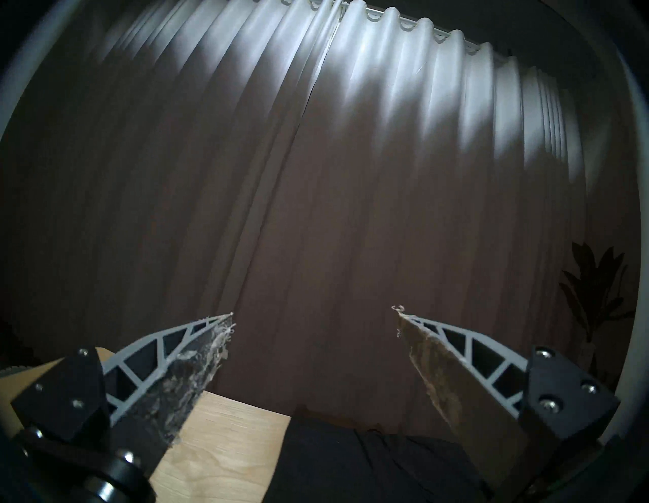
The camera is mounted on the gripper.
- Could you tell me how far apart the point at (411, 406) and the curtain at (316, 176) really are?
- ~120 centimeters
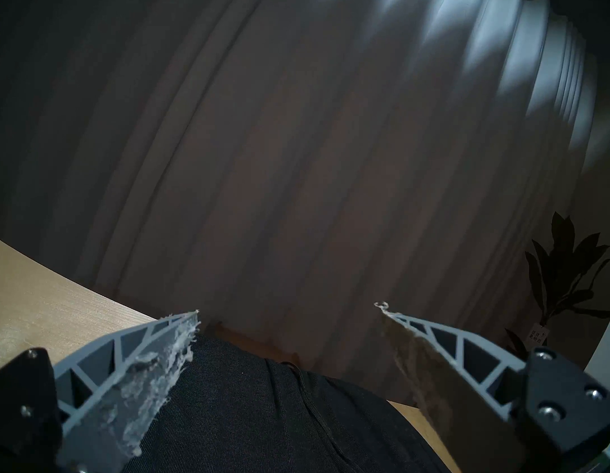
- Could you tell me how far apart the point at (360, 67) and the point at (233, 137) really are?
- ~57 centimeters
